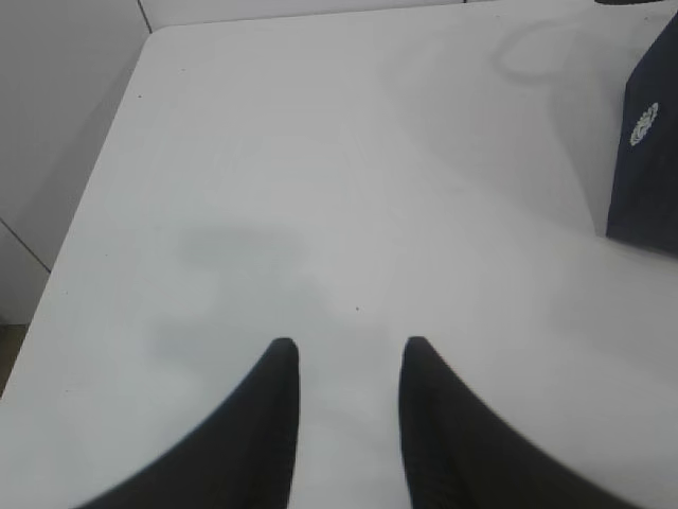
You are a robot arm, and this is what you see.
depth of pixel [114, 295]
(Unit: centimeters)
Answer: 40.1
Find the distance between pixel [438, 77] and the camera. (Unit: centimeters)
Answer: 53.9
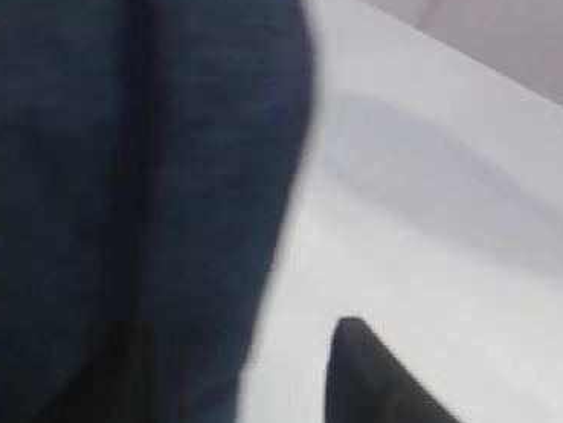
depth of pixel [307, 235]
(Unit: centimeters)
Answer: 35.9
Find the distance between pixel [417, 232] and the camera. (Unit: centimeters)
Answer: 39.8
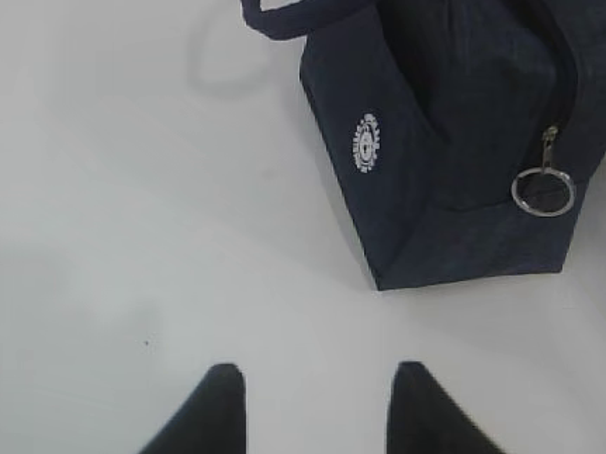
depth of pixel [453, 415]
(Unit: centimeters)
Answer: 9.8
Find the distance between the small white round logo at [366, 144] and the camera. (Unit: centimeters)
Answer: 39.4
